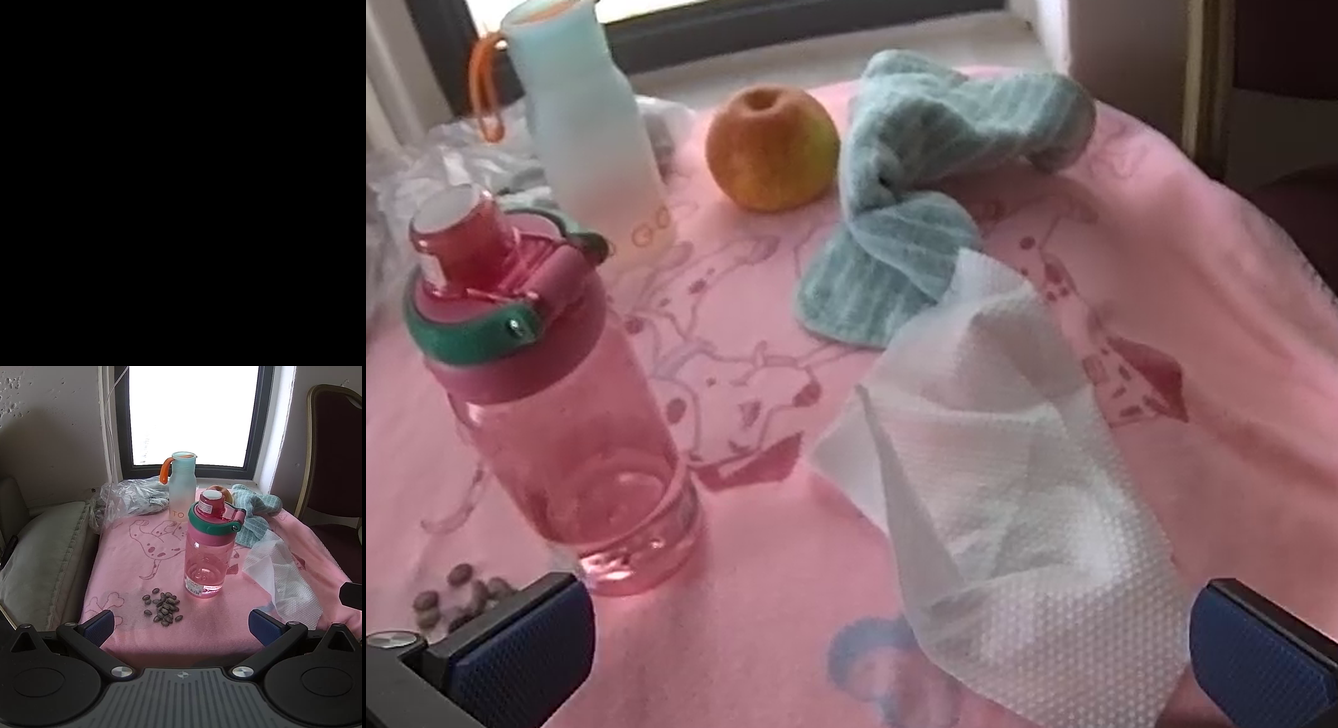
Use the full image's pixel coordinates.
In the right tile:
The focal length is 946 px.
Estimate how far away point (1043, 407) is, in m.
0.418
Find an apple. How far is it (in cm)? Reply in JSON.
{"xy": [773, 145], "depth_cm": 53.5}
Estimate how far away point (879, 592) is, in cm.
37.8
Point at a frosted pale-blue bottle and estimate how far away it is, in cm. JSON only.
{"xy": [581, 133], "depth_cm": 48.3}
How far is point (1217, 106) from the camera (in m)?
0.545
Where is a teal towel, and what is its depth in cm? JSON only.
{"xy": [920, 230], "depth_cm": 47.6}
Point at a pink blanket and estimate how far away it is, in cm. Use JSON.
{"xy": [1289, 486], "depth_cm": 40.1}
